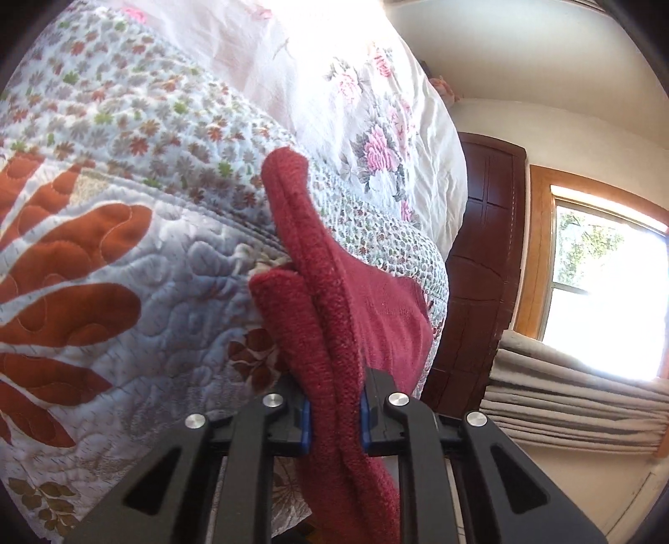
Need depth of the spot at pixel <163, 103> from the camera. Looks like 114 mm.
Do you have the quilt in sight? yes
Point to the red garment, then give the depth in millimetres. <335, 292>, 90 mm
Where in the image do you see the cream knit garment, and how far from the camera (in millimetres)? I can't see the cream knit garment here.
